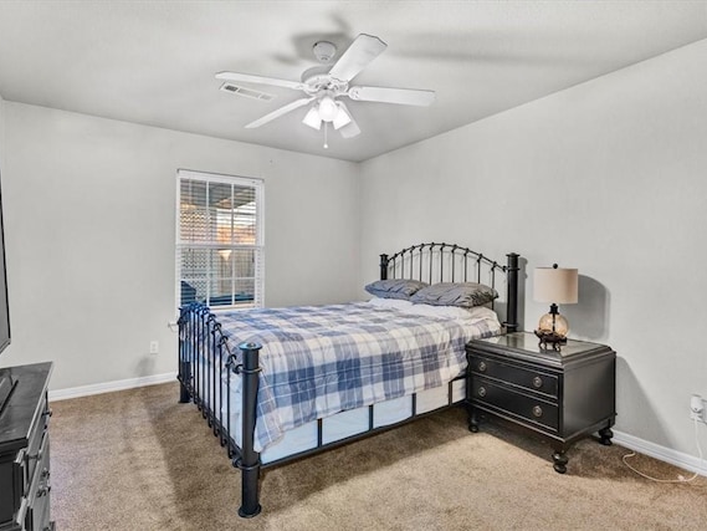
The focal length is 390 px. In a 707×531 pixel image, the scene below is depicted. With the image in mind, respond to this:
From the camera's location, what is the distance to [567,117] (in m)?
3.10

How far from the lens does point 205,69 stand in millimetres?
2693

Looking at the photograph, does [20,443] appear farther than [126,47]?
No

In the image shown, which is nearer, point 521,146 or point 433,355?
point 433,355

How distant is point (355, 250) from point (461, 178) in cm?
186

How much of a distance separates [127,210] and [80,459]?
88.6 inches

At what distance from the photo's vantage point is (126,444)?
2628 millimetres

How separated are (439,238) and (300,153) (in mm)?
2013

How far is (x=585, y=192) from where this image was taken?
2.99 metres

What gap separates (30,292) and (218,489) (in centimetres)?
257

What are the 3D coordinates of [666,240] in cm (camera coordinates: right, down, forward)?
(201, -16, 260)

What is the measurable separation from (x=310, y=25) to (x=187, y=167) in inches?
95.1

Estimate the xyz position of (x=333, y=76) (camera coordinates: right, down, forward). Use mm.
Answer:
(-118, -1093, 2265)

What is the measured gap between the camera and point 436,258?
4.22 m

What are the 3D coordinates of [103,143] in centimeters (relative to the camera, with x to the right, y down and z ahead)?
(-236, -115, 361)

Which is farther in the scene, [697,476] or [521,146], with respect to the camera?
[521,146]

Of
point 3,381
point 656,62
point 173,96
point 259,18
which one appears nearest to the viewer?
point 3,381

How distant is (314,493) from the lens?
7.03 feet

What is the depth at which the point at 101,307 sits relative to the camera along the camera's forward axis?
362 centimetres

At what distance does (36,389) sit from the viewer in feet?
4.62

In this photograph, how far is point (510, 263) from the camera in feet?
11.1

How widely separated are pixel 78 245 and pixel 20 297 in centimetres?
62

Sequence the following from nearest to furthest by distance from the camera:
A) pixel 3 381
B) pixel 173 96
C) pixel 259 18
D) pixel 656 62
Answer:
pixel 3 381 → pixel 259 18 → pixel 656 62 → pixel 173 96
